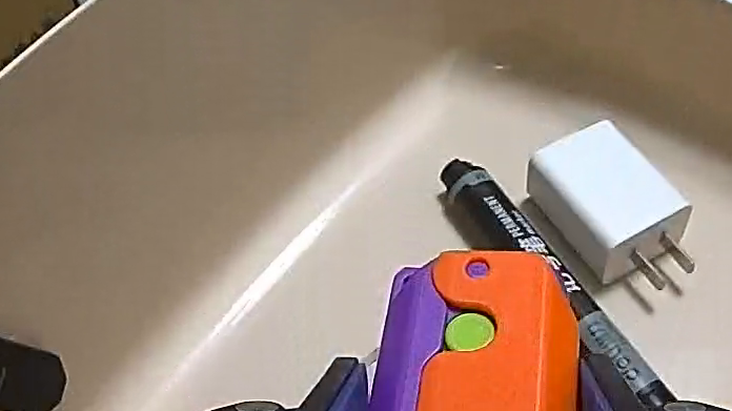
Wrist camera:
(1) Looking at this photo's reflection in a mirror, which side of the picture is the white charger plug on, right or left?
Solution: Left
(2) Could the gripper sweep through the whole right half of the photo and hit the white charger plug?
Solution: Yes
